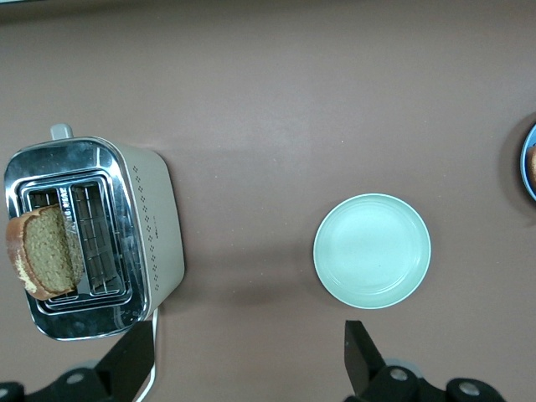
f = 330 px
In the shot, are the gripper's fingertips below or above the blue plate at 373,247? In the shot, the gripper's fingertips are below the blue plate at 373,247.
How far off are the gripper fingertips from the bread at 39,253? It measures 31.6 cm.
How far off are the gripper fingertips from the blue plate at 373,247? It measures 44.2 cm.
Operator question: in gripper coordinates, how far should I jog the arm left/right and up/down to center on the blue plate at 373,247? Go 18.8 cm to the right and 4.8 cm down.
